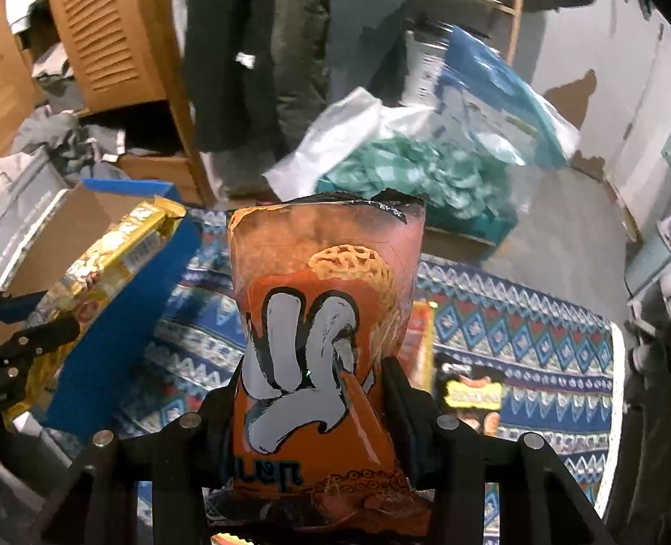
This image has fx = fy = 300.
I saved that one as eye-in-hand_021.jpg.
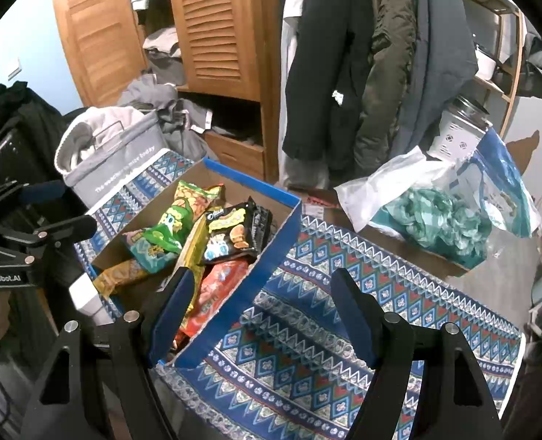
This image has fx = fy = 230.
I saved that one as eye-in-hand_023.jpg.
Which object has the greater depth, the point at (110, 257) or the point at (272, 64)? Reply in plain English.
Given the point at (110, 257) and the point at (272, 64), the farther one from the lens is the point at (272, 64).

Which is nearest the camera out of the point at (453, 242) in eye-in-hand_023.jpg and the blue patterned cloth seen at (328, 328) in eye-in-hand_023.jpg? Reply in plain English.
Of the point at (453, 242) in eye-in-hand_023.jpg and the blue patterned cloth seen at (328, 328) in eye-in-hand_023.jpg, the camera is closer to the blue patterned cloth seen at (328, 328) in eye-in-hand_023.jpg.

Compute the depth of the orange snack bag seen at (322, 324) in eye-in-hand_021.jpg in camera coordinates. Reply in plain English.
The orange snack bag seen at (322, 324) in eye-in-hand_021.jpg appears at a camera distance of 91 mm.

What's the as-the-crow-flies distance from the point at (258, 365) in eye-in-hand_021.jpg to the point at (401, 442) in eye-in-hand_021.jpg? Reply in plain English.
As the crow flies, the point at (258, 365) in eye-in-hand_021.jpg to the point at (401, 442) in eye-in-hand_021.jpg is 47 mm.

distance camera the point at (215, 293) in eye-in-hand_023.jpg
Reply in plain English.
In camera coordinates, the point at (215, 293) in eye-in-hand_023.jpg has a depth of 294 mm.

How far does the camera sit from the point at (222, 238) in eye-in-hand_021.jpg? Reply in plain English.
The point at (222, 238) in eye-in-hand_021.jpg sits 386 mm from the camera.

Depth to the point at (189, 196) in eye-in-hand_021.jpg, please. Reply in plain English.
The camera sees the point at (189, 196) in eye-in-hand_021.jpg at a depth of 880 mm.

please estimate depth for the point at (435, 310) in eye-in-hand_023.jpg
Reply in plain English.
The photo places the point at (435, 310) in eye-in-hand_023.jpg at a depth of 312 mm.

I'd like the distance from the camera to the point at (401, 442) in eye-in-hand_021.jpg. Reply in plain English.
Looking through the camera, the point at (401, 442) in eye-in-hand_021.jpg is about 74 mm away.

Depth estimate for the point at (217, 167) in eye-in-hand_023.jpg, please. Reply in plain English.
In camera coordinates, the point at (217, 167) in eye-in-hand_023.jpg has a depth of 416 mm.

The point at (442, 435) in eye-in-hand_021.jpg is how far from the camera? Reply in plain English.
The point at (442, 435) in eye-in-hand_021.jpg is at a depth of 69 mm.

